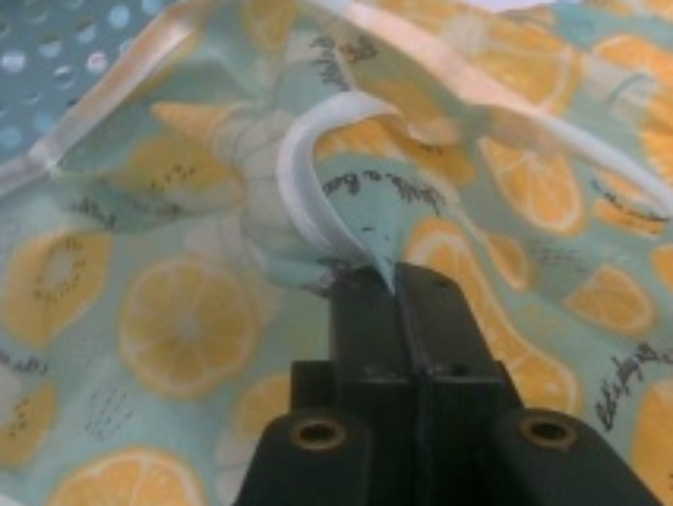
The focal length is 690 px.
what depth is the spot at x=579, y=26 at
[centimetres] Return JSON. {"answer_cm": 33.4}
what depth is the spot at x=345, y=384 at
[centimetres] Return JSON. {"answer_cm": 8.1}
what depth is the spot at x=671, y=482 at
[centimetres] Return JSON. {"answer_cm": 19.7}
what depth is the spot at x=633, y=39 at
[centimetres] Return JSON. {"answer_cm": 32.7}
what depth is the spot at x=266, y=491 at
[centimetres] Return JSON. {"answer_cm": 6.2}
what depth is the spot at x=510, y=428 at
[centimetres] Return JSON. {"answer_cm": 7.3}
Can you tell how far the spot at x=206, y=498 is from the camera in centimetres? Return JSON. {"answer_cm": 20.0}
